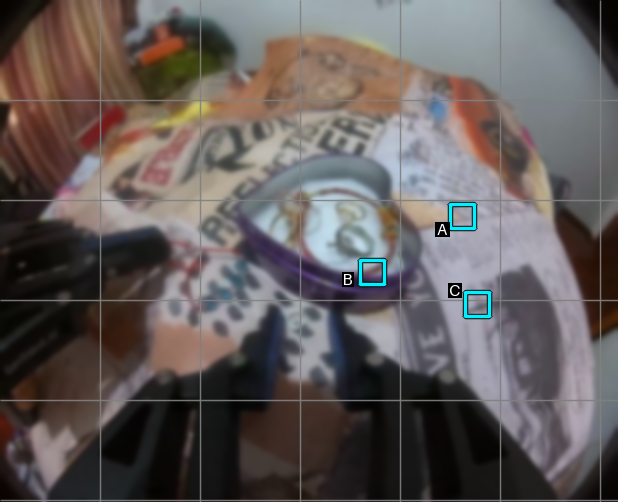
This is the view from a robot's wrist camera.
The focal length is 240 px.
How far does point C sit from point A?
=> 7.7 cm
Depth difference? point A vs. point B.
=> 4.5 cm
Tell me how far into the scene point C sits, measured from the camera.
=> 11.6 cm
